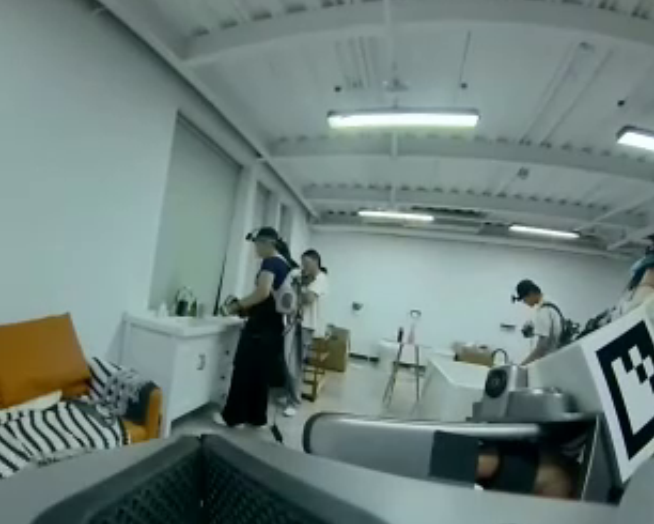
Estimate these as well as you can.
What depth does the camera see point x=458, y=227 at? About 5.55 meters
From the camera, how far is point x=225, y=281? About 3.72 meters
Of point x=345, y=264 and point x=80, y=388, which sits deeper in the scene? Point x=345, y=264
